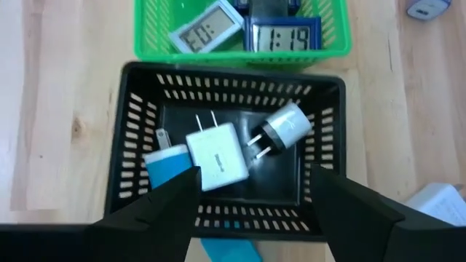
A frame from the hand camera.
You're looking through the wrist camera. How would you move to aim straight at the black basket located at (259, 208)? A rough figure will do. 10 mm to the right, 68 mm down
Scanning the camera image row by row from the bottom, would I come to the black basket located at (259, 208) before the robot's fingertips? yep
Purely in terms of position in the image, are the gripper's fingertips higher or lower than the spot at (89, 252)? higher
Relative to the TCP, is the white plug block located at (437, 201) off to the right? yep
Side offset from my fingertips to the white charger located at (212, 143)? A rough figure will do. 27 mm to the left
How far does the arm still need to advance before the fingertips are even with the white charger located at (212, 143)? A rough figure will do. 68 mm
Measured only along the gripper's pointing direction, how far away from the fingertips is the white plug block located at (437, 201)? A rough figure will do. 65 mm
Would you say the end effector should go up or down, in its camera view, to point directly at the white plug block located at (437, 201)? down
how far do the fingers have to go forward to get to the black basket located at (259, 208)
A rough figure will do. 63 mm
